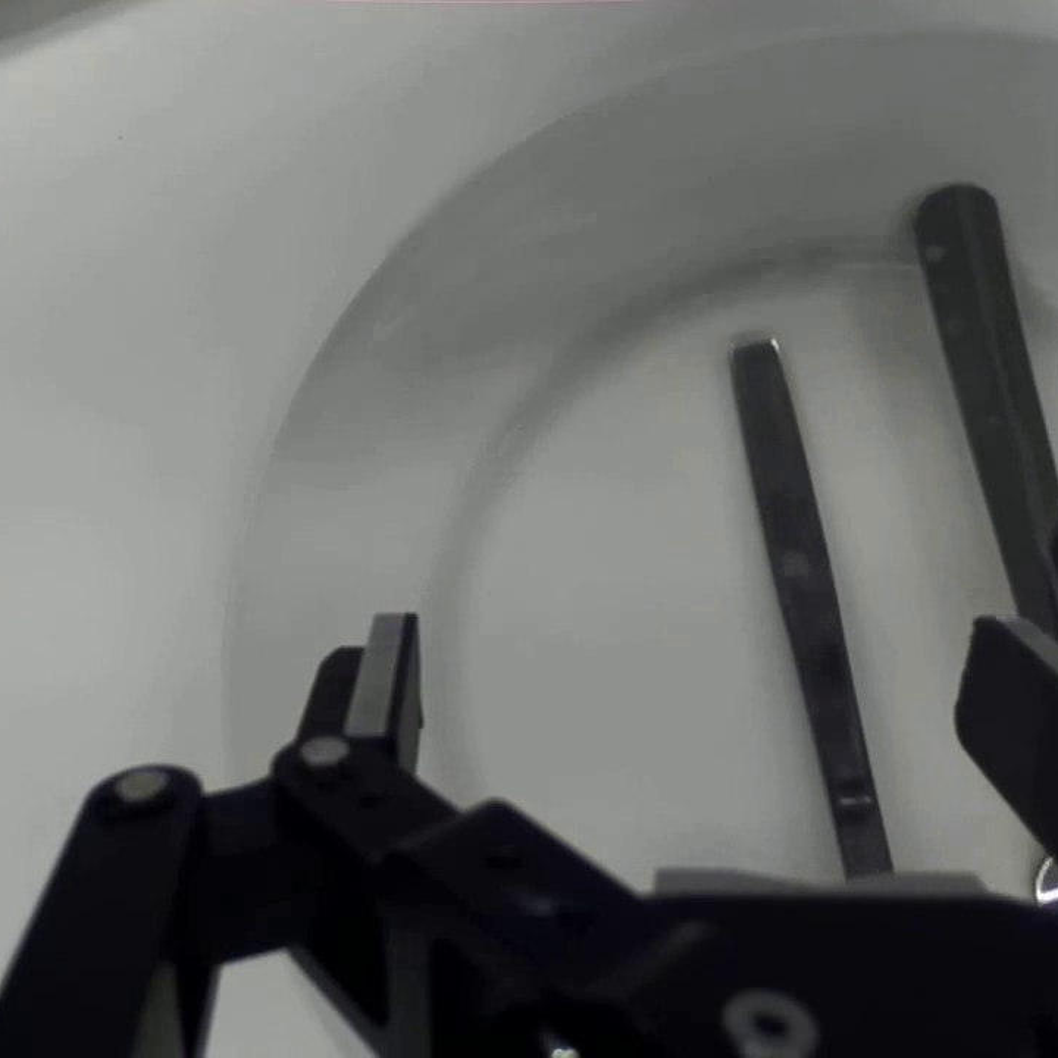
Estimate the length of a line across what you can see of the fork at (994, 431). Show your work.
Actual size ≈ 1.5 cm
Opposite edges: (966, 438), (1044, 420)
Size in the image = √((1044 − 966)² + (438 − 420)²) = 80 px
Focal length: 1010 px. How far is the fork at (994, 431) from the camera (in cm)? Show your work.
Depth = focal length × actual size / size in the image = 1010 × 1.5 / 80 = 18.9 cm
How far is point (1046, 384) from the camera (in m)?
0.207
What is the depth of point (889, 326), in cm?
21.1
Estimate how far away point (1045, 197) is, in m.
0.203
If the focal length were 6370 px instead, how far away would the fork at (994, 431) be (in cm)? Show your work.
Depth = focal length × actual size / size in the image = 6370 × 1.5 / 80 = 119.4 cm
